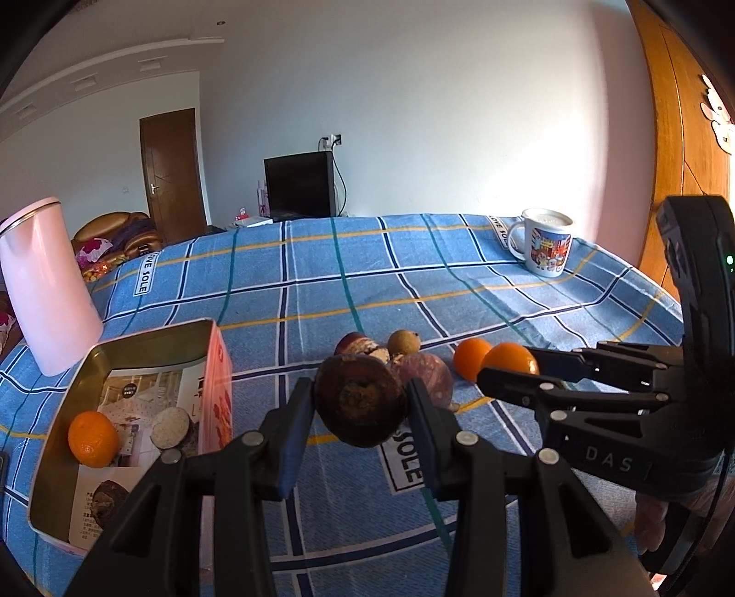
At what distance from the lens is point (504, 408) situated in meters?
0.185

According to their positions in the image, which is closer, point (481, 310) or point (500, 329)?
point (500, 329)

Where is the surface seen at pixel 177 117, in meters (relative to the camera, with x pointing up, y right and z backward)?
(2.881, -2.669, -2.693)

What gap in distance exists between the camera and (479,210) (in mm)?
1136

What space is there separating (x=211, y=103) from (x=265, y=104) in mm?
1658

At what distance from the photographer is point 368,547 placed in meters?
0.108

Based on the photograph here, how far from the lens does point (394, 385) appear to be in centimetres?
11.1

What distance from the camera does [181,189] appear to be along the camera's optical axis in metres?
3.271

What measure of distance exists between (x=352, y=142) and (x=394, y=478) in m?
1.719

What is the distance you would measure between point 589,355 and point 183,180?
4.629 metres

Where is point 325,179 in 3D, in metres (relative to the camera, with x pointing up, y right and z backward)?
(0.780, -0.201, -1.491)

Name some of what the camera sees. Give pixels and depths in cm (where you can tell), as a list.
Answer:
- pink kettle (46, 285)
- wooden panel (680, 138)
- pale round fruit (170, 427): 13.7 cm
- open pink tin (216, 368): 18.1 cm
- dark brown round fruit (361, 407): 10.7 cm

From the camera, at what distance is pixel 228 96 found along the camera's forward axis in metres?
2.188

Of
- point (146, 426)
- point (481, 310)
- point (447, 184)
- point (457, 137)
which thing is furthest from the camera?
point (447, 184)

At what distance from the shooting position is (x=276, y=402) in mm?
198

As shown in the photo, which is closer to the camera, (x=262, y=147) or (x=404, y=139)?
(x=404, y=139)

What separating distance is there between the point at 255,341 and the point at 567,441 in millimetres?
261

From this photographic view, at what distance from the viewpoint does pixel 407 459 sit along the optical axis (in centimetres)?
15.7
